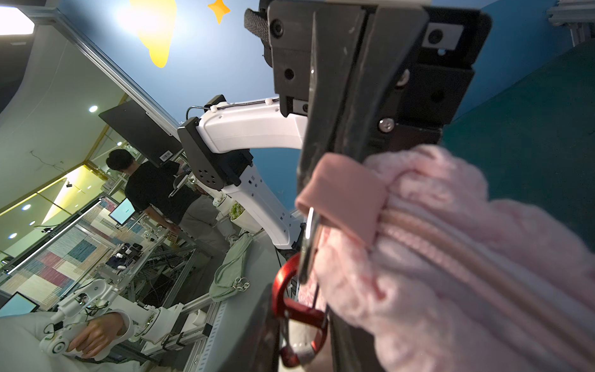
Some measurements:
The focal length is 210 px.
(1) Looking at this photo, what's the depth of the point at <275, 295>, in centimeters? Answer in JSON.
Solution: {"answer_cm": 7.7}
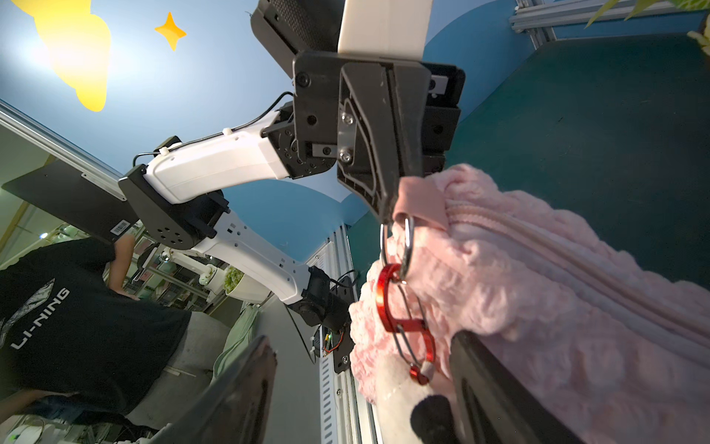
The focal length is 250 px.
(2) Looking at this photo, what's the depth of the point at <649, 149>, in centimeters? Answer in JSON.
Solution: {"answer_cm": 33.9}
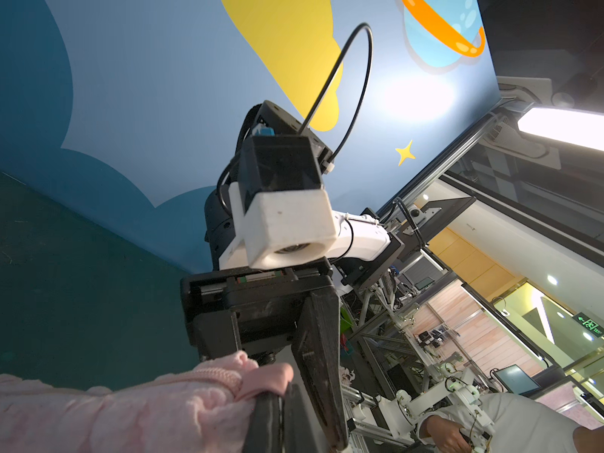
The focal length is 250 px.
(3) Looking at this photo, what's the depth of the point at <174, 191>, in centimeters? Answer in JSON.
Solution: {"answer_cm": 61.6}
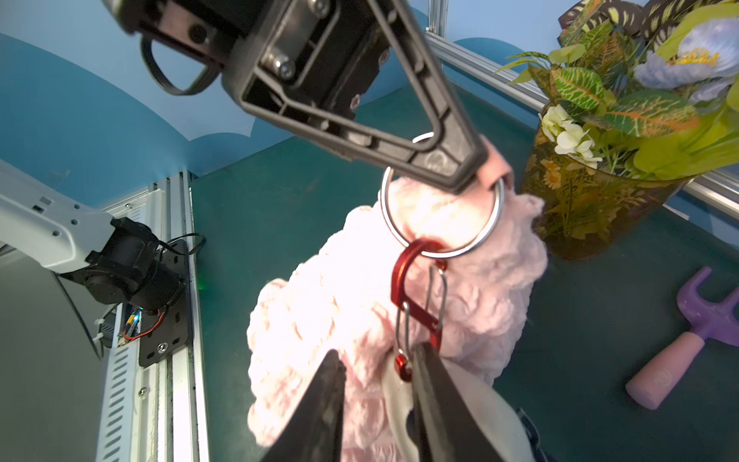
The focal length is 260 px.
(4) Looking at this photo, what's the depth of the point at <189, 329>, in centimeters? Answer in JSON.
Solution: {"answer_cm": 40.1}
